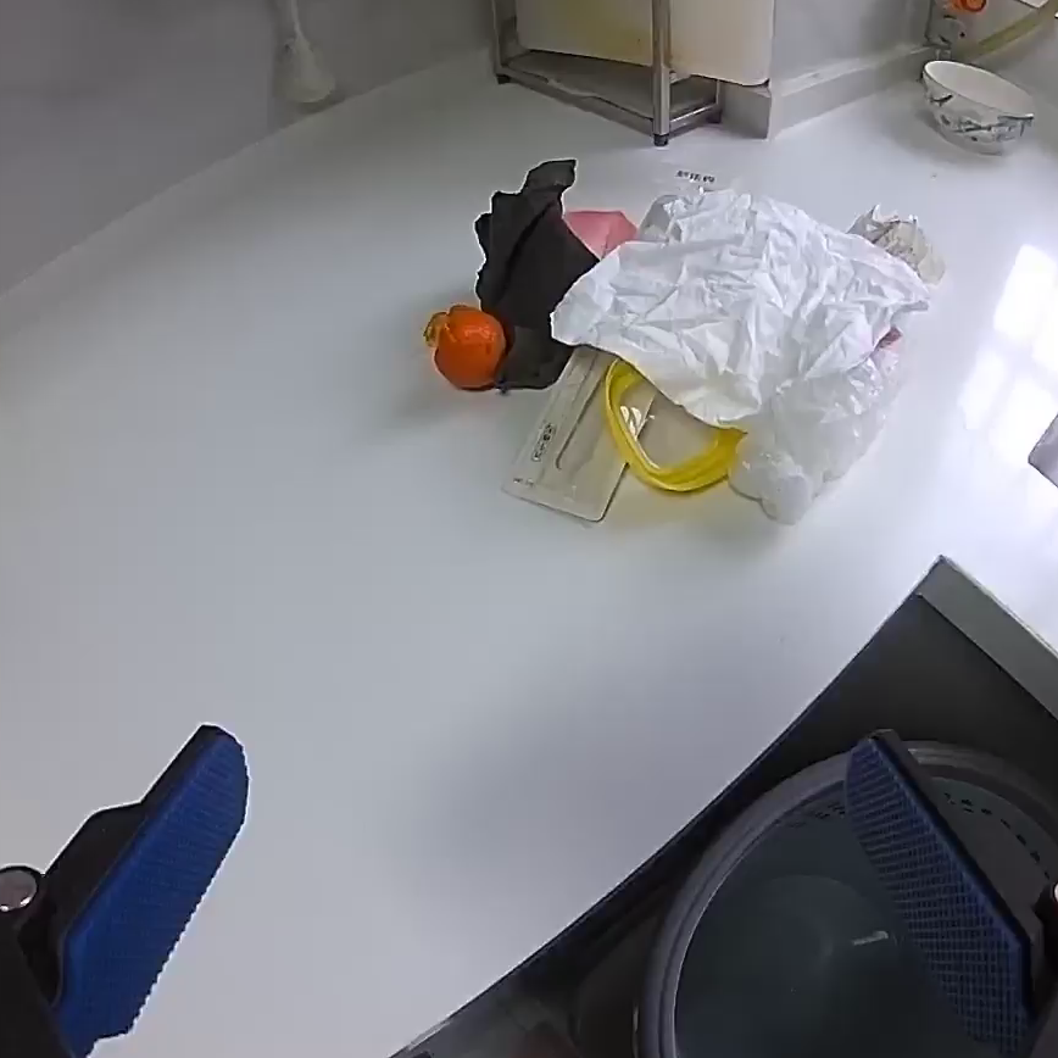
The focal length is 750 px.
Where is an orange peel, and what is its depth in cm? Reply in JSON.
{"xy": [469, 343], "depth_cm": 37.4}
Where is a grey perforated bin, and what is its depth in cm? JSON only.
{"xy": [790, 998], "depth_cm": 46.1}
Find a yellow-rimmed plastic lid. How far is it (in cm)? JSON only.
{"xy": [664, 446], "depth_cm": 37.5}
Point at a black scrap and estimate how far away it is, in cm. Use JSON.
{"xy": [528, 255], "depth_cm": 39.0}
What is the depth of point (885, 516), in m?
0.344
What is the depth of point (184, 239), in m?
0.533
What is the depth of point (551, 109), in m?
0.606
